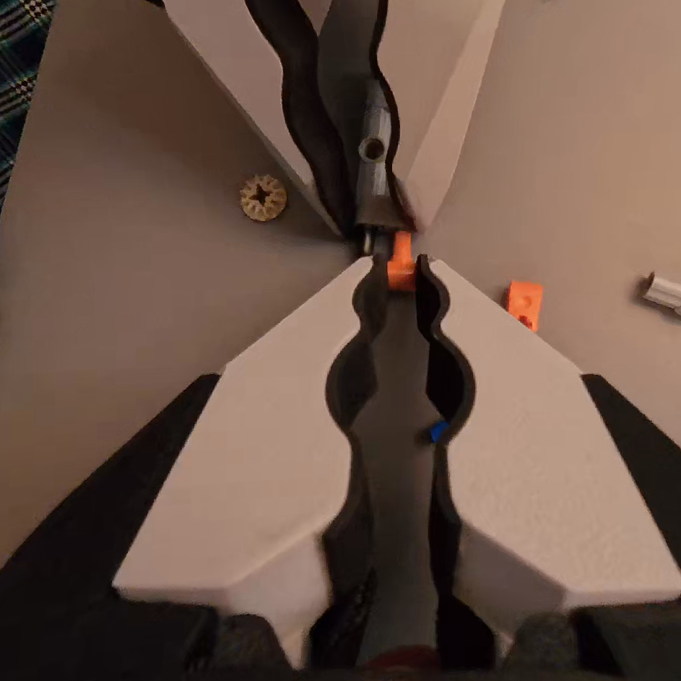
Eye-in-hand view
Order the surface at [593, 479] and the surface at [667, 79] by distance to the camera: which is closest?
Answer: The nearer one is the surface at [593, 479].
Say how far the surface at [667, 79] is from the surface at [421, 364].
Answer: 10 centimetres
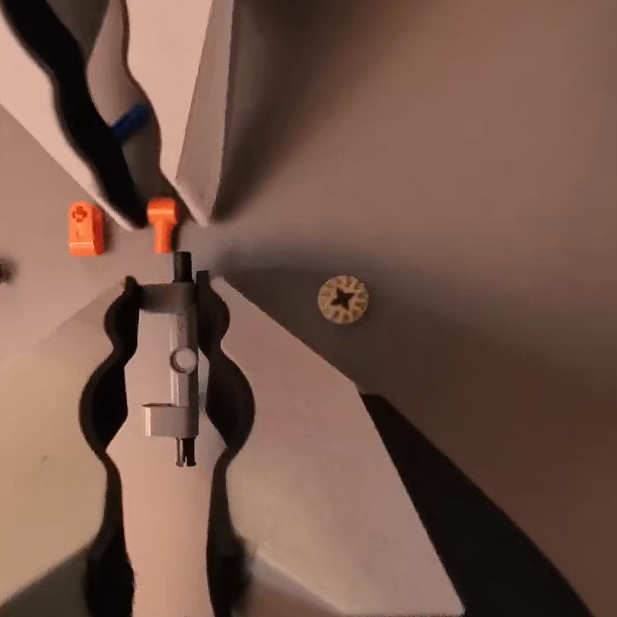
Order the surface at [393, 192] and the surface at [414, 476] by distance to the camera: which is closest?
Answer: The nearer one is the surface at [414, 476].
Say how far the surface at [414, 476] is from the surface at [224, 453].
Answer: 8 centimetres
